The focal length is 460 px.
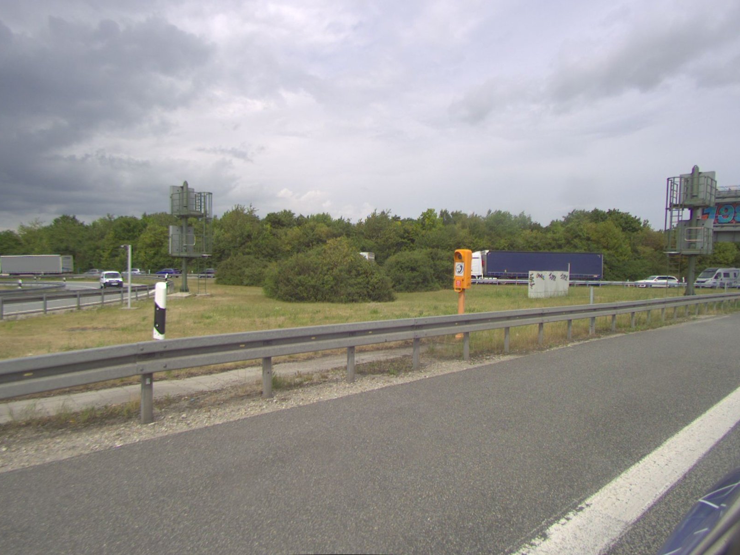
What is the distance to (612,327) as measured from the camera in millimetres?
12763

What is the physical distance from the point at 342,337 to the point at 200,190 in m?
22.1

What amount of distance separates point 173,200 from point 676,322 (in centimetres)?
2443

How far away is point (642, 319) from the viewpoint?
14341mm

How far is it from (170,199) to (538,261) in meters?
42.6

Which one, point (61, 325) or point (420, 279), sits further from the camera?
point (420, 279)

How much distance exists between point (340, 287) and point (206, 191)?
9455mm

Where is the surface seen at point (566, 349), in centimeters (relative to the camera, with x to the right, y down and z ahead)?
(370, 131, 895)

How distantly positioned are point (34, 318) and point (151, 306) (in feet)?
17.4

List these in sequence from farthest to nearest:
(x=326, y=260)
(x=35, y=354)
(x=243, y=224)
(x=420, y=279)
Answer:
(x=243, y=224) > (x=420, y=279) > (x=326, y=260) > (x=35, y=354)

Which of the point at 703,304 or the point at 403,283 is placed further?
the point at 403,283

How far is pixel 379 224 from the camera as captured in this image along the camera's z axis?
225 ft

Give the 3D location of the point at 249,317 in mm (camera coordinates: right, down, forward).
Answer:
(-3960, 1245, 14821)

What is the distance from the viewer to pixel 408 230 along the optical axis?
67.1 meters

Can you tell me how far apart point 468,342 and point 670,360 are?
328 cm

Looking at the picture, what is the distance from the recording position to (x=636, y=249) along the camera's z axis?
218 ft

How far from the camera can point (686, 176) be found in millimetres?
22869

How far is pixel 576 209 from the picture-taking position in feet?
226

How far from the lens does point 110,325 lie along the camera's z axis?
1286 cm

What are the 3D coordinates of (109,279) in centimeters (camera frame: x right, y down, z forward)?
(-2648, 15, 4527)

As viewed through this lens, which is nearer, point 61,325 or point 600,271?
point 61,325

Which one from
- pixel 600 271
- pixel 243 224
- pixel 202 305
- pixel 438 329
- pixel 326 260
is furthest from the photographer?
pixel 243 224

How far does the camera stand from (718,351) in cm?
889
